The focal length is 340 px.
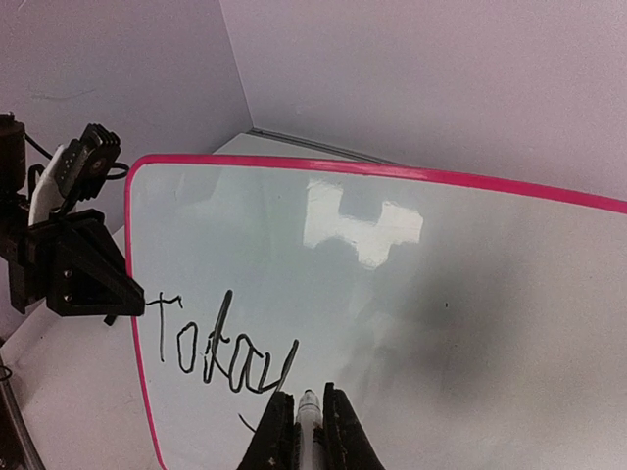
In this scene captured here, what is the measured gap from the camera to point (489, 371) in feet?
0.450

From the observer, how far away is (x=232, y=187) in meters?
0.175

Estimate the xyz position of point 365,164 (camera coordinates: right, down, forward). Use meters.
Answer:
(0.027, -0.032, 0.149)

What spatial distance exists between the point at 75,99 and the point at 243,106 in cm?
40.1

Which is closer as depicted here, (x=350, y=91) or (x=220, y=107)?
(x=350, y=91)

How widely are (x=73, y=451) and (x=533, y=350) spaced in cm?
48.4

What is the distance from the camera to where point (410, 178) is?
14.1cm

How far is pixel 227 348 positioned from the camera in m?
0.193

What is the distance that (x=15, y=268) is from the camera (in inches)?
6.99

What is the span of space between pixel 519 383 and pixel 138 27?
27.61 inches

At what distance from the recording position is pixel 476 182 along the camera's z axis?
130mm

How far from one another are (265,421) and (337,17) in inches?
22.41

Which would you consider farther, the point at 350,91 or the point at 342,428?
the point at 350,91

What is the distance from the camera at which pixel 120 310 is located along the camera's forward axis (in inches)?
8.46

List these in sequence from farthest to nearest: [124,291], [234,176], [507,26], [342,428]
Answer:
[507,26], [124,291], [234,176], [342,428]

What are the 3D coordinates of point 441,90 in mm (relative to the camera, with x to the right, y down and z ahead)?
(205, -223, 456)

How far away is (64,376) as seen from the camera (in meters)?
0.372

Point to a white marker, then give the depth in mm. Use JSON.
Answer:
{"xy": [310, 415], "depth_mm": 77}
